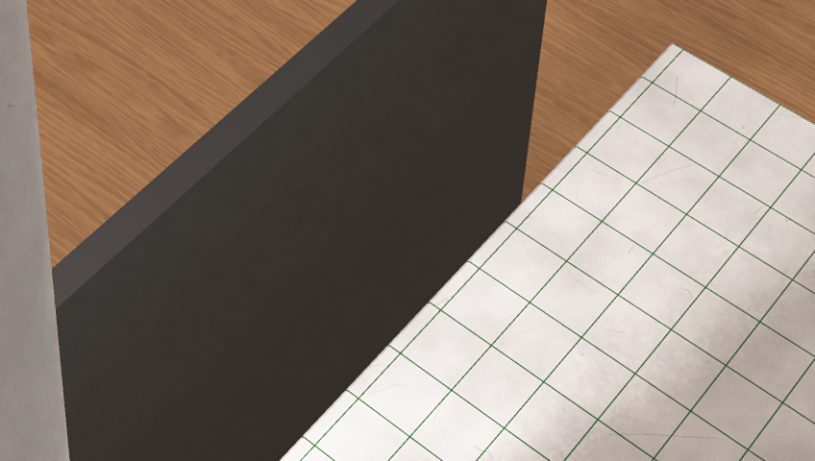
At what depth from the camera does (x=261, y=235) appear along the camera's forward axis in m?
0.870

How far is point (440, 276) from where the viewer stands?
3.911 feet

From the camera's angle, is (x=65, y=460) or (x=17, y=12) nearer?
(x=17, y=12)

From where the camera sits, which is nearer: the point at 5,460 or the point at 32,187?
the point at 32,187

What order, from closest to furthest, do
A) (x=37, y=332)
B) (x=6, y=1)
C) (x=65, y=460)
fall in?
(x=6, y=1)
(x=37, y=332)
(x=65, y=460)

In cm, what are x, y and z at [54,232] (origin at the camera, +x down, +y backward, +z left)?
(0.3, -199.5, 50.9)

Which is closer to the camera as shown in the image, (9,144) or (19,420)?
(9,144)

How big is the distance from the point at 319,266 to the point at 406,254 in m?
0.139

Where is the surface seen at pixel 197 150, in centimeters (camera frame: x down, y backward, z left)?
(-4.5, -78.0, 11.8)

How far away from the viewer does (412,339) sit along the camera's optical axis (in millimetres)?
830

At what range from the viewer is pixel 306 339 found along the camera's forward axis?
3.359 ft

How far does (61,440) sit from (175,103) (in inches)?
73.18

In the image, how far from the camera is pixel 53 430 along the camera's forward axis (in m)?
0.290

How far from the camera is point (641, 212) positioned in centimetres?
88.2

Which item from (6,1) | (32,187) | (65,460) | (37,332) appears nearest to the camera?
(6,1)

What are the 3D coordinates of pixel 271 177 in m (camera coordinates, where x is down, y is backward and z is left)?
(-0.032, -0.837, 0.082)

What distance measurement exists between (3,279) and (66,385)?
0.559 m

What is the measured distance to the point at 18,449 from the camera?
0.275 metres

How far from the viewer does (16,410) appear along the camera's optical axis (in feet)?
0.871

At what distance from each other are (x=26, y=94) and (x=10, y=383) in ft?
0.203

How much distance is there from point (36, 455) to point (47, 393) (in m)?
0.017

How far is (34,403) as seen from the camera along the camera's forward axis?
27.3 centimetres

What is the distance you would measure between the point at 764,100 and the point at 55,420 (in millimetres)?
726
